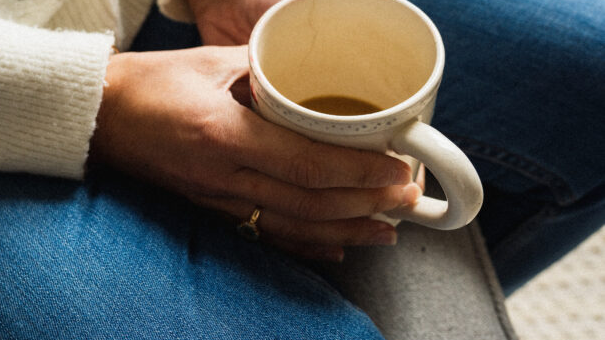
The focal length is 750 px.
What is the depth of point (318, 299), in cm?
36.7
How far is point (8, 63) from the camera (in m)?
0.358
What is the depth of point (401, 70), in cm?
36.4
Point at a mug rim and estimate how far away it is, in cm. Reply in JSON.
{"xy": [352, 118], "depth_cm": 30.4}
